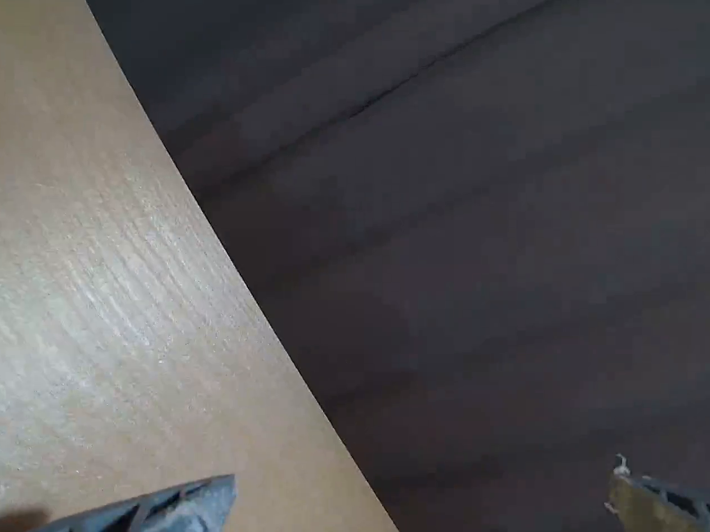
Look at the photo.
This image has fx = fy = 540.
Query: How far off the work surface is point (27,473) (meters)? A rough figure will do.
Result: 0.00
